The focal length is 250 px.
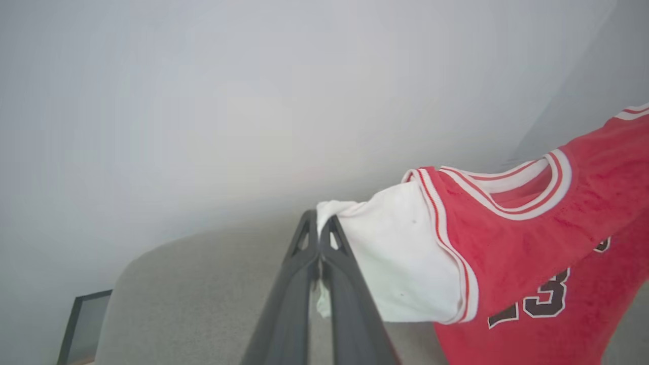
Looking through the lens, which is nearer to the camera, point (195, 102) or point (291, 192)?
point (195, 102)

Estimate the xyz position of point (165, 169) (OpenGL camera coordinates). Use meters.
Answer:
(-0.285, 0.012, -0.443)

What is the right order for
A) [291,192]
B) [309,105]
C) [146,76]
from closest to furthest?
1. [146,76]
2. [309,105]
3. [291,192]

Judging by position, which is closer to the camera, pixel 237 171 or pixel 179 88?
pixel 179 88

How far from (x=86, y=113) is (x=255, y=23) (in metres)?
0.277

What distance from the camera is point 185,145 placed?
16.42 inches

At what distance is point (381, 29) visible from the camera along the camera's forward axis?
340 millimetres

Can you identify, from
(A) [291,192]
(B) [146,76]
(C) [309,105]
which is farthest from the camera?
(A) [291,192]

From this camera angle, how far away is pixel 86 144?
376 millimetres

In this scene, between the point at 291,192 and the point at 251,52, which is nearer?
the point at 251,52

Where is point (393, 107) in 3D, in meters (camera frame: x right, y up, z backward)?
(0.127, 0.124, -0.449)

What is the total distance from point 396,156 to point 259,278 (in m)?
0.371

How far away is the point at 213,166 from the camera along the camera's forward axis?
463mm

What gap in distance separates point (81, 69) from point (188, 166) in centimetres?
20.3

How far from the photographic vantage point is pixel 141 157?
415 mm

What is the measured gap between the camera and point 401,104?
0.448 meters

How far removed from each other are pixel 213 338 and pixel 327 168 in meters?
0.349

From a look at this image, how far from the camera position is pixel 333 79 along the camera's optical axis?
38.2 centimetres

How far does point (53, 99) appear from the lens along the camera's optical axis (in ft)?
1.043

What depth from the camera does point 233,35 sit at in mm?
309

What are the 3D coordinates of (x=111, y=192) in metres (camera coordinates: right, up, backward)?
(-0.391, -0.030, -0.447)

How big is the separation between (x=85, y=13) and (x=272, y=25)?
207mm
